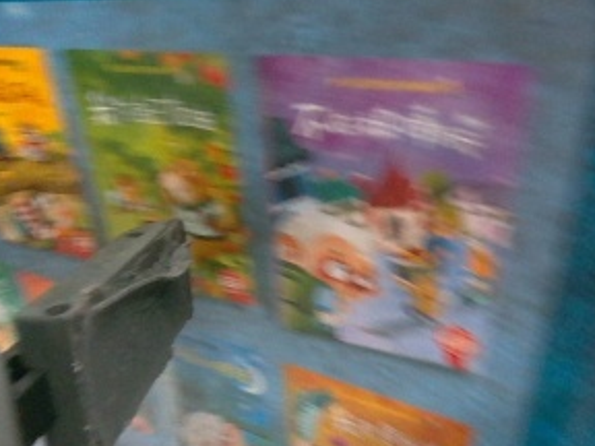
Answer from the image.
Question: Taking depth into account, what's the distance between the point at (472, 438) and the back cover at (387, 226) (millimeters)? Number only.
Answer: 58

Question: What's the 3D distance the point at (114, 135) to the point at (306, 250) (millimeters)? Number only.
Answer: 56

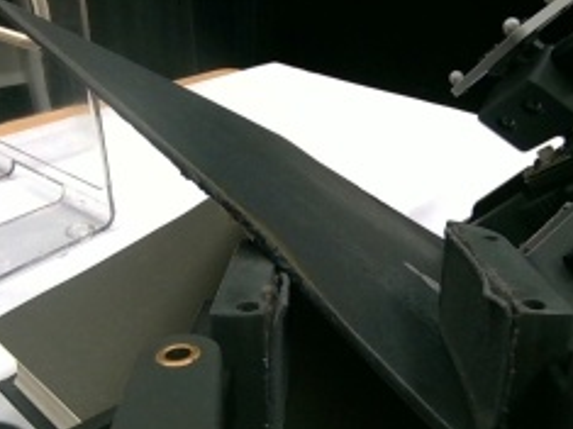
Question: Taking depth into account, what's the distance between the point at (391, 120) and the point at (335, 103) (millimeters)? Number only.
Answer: 64

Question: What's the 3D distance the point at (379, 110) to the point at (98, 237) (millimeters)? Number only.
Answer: 317

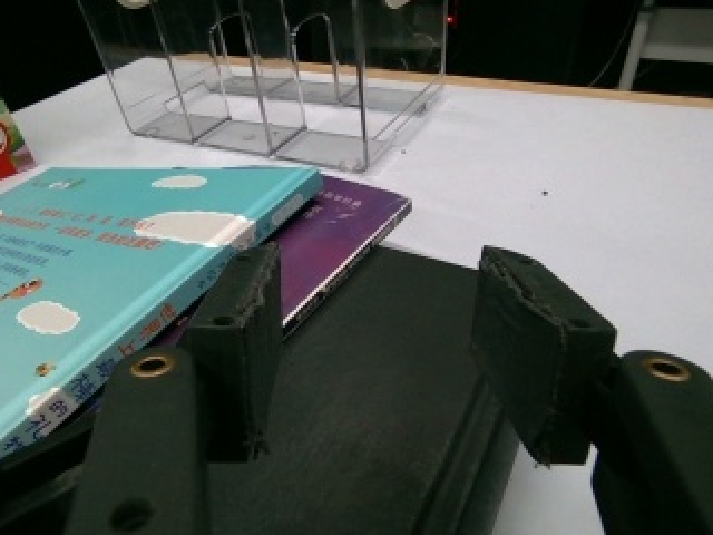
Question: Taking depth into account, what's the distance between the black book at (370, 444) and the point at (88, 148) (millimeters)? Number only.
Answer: 390

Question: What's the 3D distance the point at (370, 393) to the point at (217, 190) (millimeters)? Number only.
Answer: 130

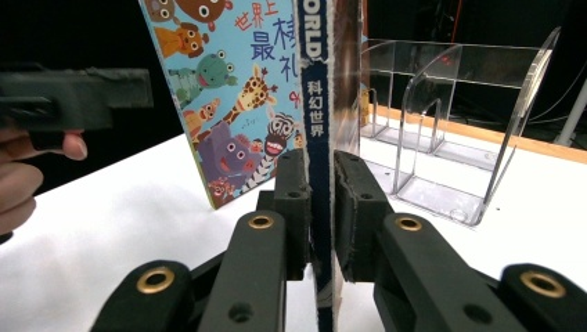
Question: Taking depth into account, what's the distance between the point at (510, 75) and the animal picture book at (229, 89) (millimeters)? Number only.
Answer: 289

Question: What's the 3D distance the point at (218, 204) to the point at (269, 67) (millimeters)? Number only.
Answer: 157

